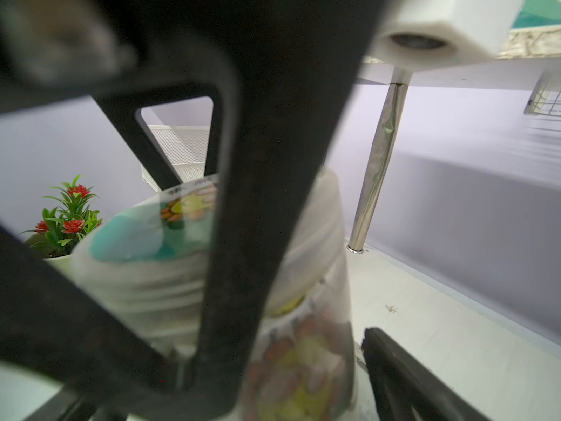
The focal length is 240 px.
**Question:** Which way should the end effector shift to line up with the potted plant located at (66, 222), left or right?
a) left
b) right
**Answer:** a

**Question:** Along the gripper's pointing direction, how far is the fingertip plane from the potted plant located at (66, 222)?
a) 0.221 m
b) 0.455 m
**Answer:** a

